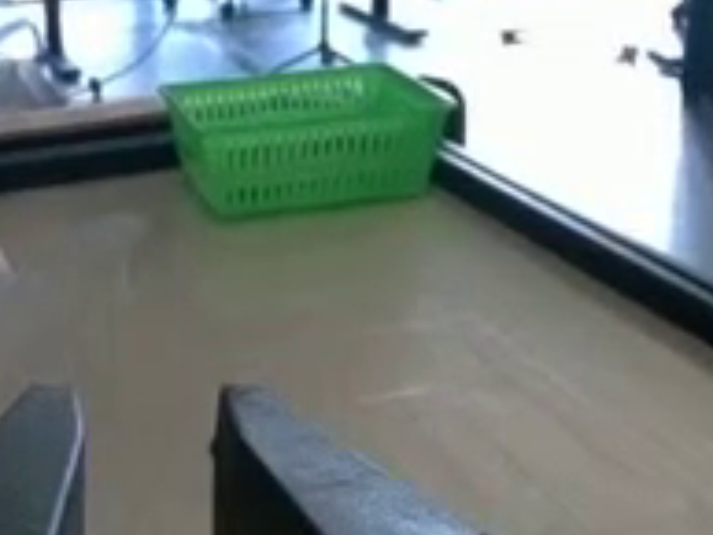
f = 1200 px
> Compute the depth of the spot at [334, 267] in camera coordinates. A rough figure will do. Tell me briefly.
Looking through the camera, the spot at [334, 267] is about 64 centimetres away.
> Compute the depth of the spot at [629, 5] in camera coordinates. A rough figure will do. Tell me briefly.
Looking through the camera, the spot at [629, 5] is about 420 centimetres away.
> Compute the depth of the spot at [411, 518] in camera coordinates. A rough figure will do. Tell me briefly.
Looking through the camera, the spot at [411, 518] is about 8 centimetres away.
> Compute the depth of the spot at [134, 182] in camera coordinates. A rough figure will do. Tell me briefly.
Looking through the camera, the spot at [134, 182] is about 77 centimetres away.
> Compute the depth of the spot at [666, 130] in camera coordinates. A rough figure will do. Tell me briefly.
Looking through the camera, the spot at [666, 130] is about 357 centimetres away.
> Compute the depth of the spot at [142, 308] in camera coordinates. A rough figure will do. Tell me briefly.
Looking through the camera, the spot at [142, 308] is about 58 centimetres away.
